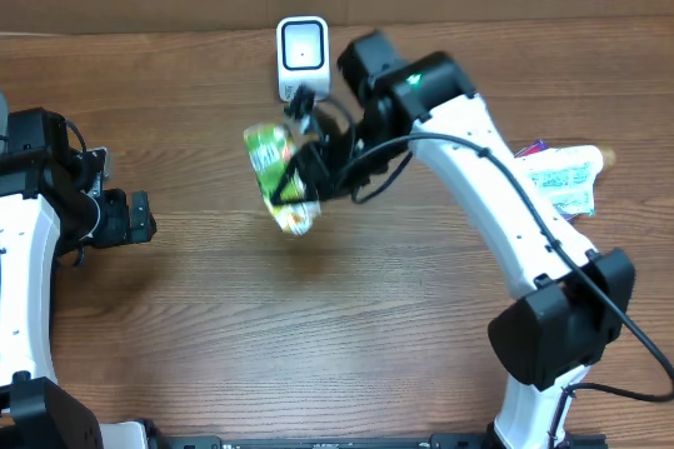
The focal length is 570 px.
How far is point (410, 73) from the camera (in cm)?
51.9
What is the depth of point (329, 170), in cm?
61.9
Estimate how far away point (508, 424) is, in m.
0.65
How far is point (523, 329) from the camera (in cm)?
46.0
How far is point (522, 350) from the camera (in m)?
0.48
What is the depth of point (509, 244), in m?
0.47
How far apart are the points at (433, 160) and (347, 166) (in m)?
0.12
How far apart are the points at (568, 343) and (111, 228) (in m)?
0.50
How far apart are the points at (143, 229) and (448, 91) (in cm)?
39.6
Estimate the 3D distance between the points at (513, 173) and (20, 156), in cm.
44.1
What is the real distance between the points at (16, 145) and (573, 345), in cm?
56.4
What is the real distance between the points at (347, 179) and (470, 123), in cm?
17.3
